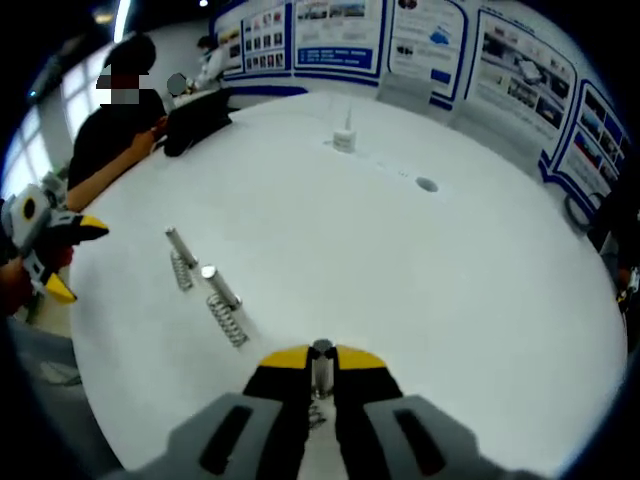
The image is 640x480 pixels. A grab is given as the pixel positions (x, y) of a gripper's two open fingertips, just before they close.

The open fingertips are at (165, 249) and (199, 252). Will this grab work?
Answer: Yes

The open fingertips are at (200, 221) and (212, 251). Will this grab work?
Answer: No

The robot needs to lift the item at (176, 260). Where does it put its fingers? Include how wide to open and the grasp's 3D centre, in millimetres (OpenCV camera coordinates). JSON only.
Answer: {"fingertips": [[168, 254], [194, 238]], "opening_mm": 34, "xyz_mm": [-148, 0, 183]}

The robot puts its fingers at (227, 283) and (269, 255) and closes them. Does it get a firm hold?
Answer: No

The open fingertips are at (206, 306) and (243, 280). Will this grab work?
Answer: Yes

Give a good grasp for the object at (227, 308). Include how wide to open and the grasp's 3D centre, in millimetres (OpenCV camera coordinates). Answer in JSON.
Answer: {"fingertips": [[208, 317], [229, 265]], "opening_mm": 51, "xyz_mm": [-86, 36, 156]}

